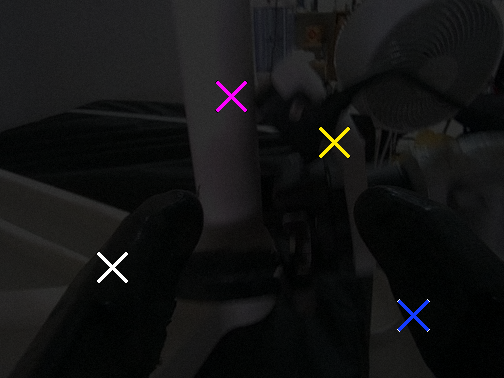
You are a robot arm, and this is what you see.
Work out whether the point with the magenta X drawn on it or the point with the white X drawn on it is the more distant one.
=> the point with the magenta X drawn on it
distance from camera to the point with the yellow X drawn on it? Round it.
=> 0.15 meters
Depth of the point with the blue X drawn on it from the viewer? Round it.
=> 0.07 meters
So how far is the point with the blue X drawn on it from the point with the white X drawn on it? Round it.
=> 0.07 meters
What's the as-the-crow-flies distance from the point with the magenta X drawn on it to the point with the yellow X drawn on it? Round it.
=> 0.05 meters
